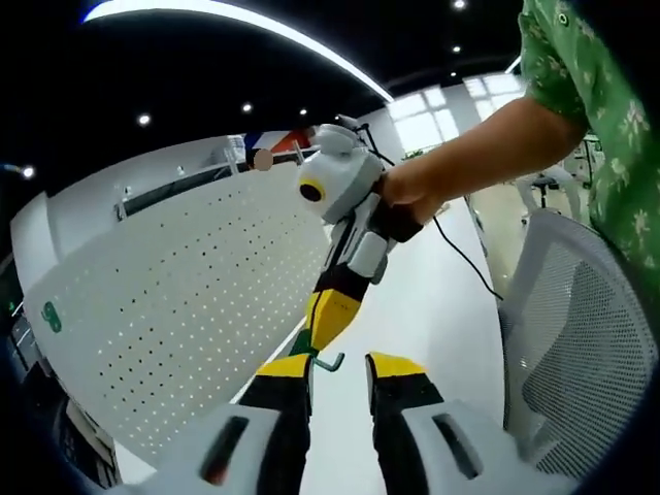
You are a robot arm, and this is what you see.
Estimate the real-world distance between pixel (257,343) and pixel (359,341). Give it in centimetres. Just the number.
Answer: 20.0
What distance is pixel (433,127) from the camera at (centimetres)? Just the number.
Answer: 441.9
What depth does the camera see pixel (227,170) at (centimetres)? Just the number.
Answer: 256.1
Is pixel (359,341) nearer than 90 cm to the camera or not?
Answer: yes
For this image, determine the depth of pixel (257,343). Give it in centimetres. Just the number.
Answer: 38.7
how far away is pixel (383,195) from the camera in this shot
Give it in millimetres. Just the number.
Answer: 191
